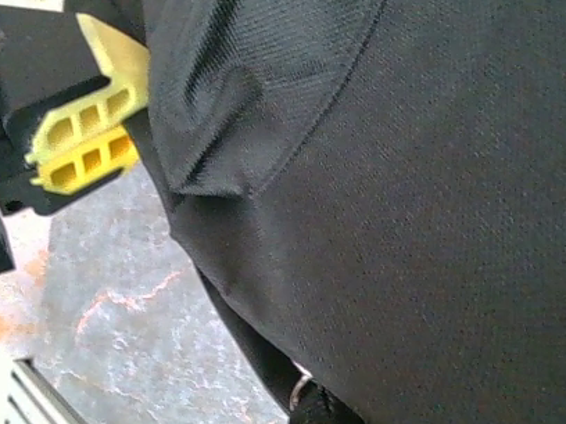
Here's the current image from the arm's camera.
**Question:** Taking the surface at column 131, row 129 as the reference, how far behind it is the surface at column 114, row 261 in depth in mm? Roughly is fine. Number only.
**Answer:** 239

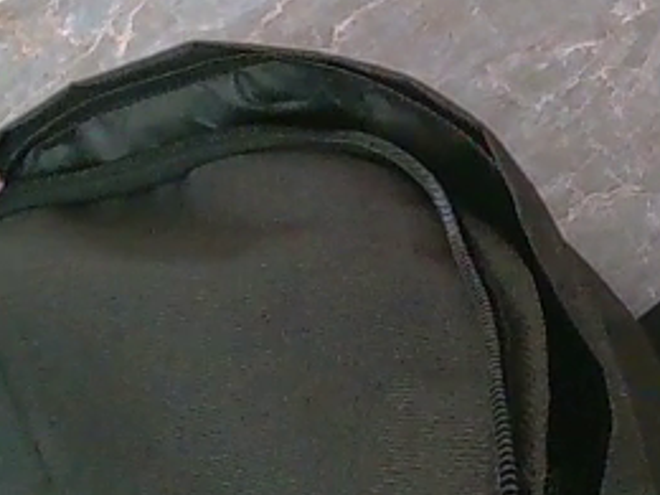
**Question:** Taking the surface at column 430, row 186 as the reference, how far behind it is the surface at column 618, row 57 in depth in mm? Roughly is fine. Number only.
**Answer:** 111

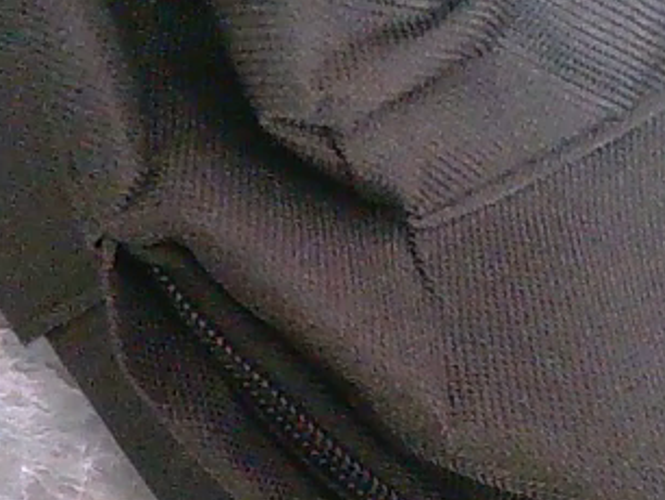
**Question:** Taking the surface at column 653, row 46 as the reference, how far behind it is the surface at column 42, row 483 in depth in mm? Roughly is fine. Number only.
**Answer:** 58

